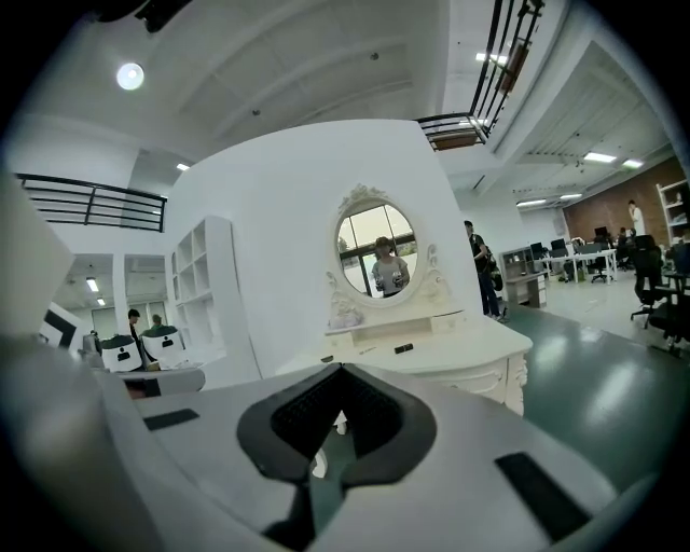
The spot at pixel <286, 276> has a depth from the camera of 43 in.
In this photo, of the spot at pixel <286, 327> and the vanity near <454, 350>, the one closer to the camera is the vanity near <454, 350>.
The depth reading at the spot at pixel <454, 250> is 30 in.
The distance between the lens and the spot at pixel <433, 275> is 31 in.
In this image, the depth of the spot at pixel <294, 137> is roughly 40 in.
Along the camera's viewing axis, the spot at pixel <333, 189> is 37 in out.
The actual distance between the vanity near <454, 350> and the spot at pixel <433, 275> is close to 17 in.
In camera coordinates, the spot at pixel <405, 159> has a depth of 32 in.
